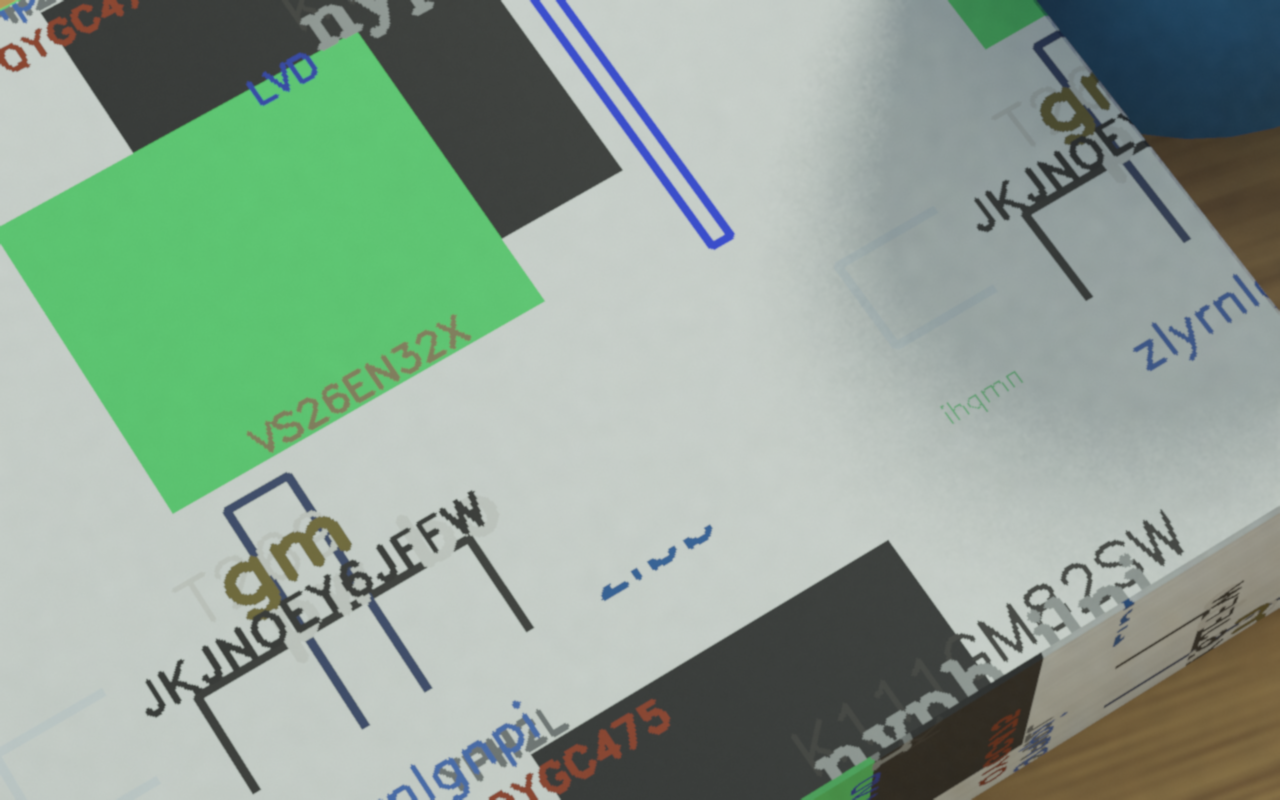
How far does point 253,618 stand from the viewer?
60.3cm

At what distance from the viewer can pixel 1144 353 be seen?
621 mm

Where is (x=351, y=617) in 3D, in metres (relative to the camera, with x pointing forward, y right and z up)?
(0.603, -0.044, -0.033)

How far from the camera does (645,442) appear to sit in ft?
2.017

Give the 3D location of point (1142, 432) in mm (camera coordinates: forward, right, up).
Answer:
(615, 78, -5)

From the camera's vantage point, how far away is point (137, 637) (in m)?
0.602

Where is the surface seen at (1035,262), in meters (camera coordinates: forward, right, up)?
(0.627, 0.063, 0.022)

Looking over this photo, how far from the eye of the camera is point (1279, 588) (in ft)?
2.129

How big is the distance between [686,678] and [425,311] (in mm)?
74

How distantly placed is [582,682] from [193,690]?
5.9cm

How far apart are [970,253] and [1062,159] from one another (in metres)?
0.023

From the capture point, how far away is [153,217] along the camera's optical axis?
63.1 cm

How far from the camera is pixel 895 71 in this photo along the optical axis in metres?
0.642

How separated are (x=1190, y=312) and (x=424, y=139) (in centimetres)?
12.5

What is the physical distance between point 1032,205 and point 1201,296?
31 mm

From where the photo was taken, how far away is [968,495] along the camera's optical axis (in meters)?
0.611

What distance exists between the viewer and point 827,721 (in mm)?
596

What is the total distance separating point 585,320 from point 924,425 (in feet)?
0.183

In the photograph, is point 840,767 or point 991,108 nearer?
point 840,767
